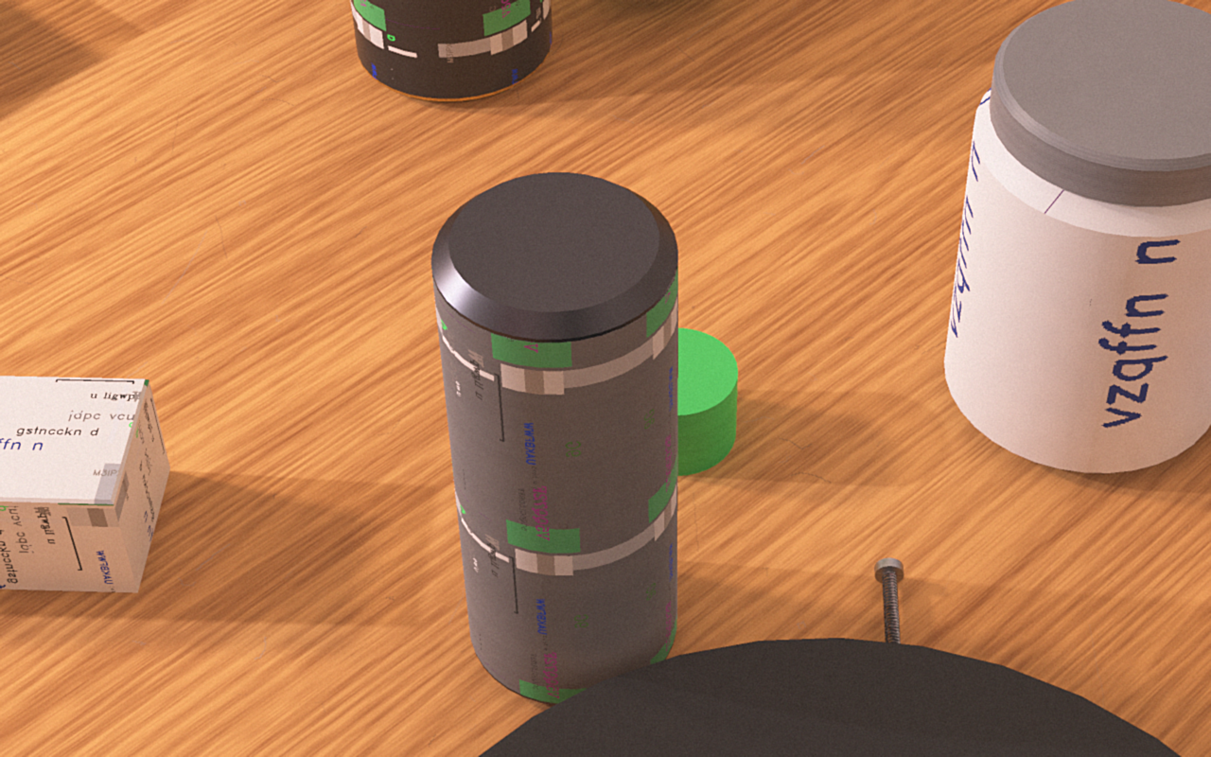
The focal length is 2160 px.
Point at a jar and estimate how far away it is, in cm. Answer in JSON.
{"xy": [1089, 239], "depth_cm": 52.7}
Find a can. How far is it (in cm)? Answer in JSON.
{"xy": [562, 427], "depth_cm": 46.3}
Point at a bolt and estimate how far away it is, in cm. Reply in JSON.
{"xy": [889, 580], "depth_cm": 55.8}
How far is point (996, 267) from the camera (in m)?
0.554
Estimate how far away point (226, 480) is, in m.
0.595
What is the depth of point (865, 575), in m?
0.567
